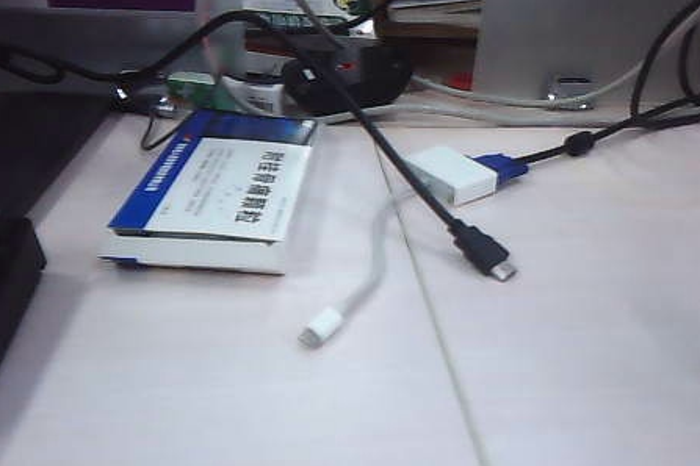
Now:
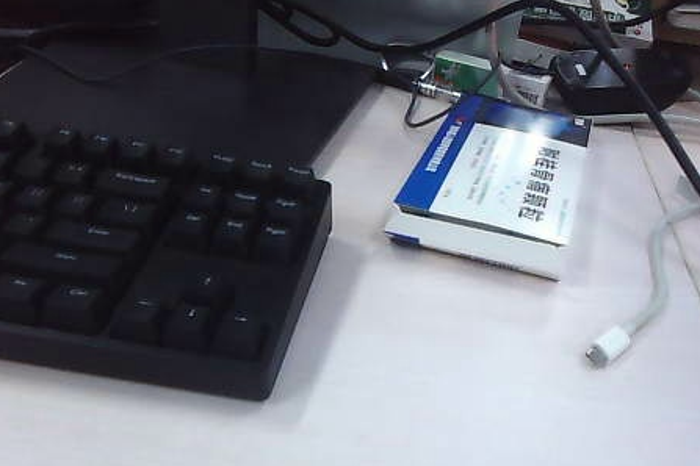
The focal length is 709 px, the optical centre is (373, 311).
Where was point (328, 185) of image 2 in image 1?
[26, 221]
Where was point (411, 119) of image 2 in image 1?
[146, 143]
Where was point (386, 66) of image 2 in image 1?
[123, 94]
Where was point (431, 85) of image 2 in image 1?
[170, 106]
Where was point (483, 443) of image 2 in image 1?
[193, 442]
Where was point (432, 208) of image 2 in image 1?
[148, 227]
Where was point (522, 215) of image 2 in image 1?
[239, 219]
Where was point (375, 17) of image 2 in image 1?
[99, 48]
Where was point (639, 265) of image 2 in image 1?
[362, 246]
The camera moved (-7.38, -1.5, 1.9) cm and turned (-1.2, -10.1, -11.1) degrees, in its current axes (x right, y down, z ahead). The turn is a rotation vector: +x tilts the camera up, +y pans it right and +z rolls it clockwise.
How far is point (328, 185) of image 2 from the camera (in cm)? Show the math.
Match in image 1: (26, 221)
Lens distortion: small
Without the rotation = (26, 221) rotated by (1.2, 10.1, 11.1) degrees = (191, 162)
Disparity in x = 191 - 328 = -137 px
Pixels from centre = 191 - 373 = -182 px
Depth = (focal length * move right - pixels from centre * move ahead) / disparity = (709 * (-7.38) - (-182) * 1.9) / (-137) = (-5232.42 - (-345.8)) / (-137) = -4886.62 / (-137) = 35.7 cm
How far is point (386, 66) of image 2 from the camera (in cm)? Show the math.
Match in image 1: (123, 94)
Lens distortion: small
Without the rotation = (123, 94) rotated by (1.2, 10.1, 11.1) degrees = (300, 56)
Disparity in x = 300 - 386 = -86 px
Pixels from centre = 300 - 373 = -73 px
Depth = (focal length * move right - pixels from centre * move ahead) / disparity = (709 * (-7.38) - (-73) * 1.9) / (-86) = (-5232.42 - (-138.7)) / (-86) = -5093.72 / (-86) = 59.2 cm
